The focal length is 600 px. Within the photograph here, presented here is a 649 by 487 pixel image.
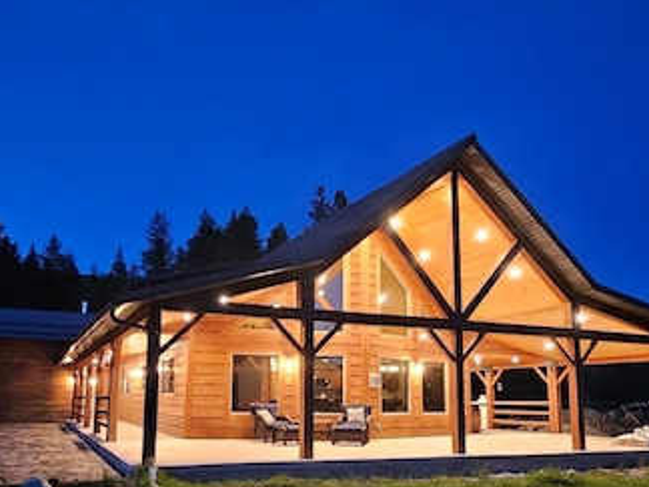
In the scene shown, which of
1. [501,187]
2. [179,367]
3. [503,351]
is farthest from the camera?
[503,351]

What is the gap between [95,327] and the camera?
12.1m

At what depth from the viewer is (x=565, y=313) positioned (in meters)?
13.1

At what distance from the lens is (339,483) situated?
26.5 ft

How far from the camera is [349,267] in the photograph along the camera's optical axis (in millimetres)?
15551

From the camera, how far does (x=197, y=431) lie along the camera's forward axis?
13.9 meters

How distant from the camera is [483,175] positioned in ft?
41.5

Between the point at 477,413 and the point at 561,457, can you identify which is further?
the point at 477,413

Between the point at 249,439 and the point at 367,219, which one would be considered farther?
the point at 249,439

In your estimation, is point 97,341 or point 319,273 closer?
point 319,273

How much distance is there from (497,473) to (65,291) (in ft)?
126

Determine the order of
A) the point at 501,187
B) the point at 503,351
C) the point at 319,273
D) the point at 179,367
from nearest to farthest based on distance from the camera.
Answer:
the point at 319,273 → the point at 501,187 → the point at 179,367 → the point at 503,351

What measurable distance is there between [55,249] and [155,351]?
5451 cm

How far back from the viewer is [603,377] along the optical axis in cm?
4472

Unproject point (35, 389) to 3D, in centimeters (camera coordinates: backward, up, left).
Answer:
(-2149, -543, 1072)

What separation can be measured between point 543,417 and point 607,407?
39.7 feet

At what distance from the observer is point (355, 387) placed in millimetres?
15075

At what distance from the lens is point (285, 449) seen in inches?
443

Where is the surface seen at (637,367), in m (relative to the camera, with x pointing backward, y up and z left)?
(-47.85, -9.97, -24.72)

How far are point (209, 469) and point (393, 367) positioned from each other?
27.5 ft

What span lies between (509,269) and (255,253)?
115 feet

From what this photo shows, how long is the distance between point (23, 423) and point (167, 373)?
27.4 feet

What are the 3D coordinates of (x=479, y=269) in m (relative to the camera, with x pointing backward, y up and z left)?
(-13.88, -0.65, -3.50)
